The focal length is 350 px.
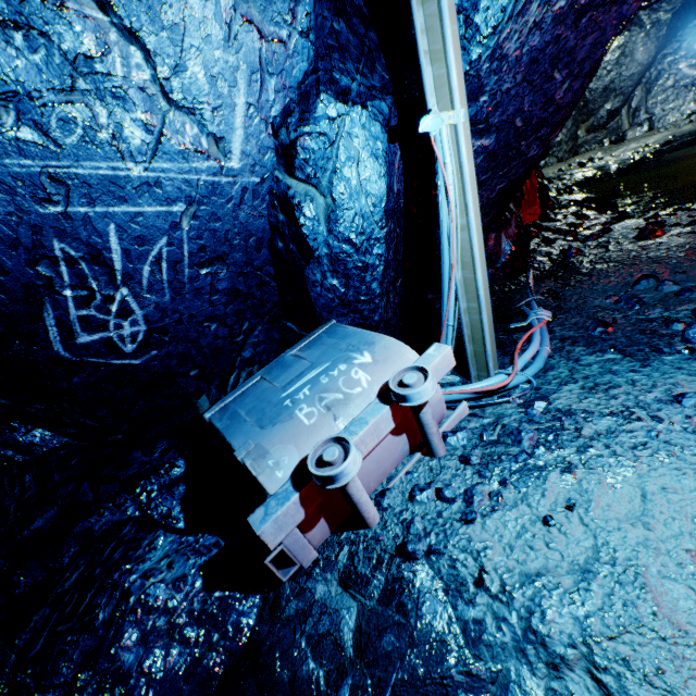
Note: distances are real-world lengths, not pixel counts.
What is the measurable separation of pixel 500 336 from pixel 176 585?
3.32 m

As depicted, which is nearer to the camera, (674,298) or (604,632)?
(604,632)

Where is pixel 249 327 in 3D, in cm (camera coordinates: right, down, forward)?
(-92, -19, 326)

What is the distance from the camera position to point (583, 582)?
1467 mm

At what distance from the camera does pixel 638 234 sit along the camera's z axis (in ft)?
14.9

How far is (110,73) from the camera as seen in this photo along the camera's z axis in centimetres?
166

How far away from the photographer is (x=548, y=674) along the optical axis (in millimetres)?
1288

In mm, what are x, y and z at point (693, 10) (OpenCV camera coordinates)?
(11410, -11159, 11500)

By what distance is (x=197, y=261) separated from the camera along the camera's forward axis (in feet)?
8.22

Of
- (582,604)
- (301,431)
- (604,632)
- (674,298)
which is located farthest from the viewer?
(674,298)

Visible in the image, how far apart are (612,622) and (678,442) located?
1.07 metres

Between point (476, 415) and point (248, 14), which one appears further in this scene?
point (476, 415)

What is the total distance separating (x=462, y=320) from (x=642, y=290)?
208 cm

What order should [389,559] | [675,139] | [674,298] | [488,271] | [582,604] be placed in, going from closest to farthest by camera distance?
1. [582,604]
2. [389,559]
3. [674,298]
4. [488,271]
5. [675,139]

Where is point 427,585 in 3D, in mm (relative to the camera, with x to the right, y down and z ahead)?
(388, 1154, 1689)

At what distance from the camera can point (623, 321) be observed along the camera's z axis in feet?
9.95

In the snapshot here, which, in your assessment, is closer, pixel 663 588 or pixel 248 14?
pixel 663 588

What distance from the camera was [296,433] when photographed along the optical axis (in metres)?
2.12

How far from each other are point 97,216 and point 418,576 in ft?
8.50

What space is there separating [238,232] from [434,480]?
7.26 feet

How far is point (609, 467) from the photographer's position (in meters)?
1.87

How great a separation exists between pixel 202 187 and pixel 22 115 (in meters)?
0.85

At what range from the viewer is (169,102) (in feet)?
6.19
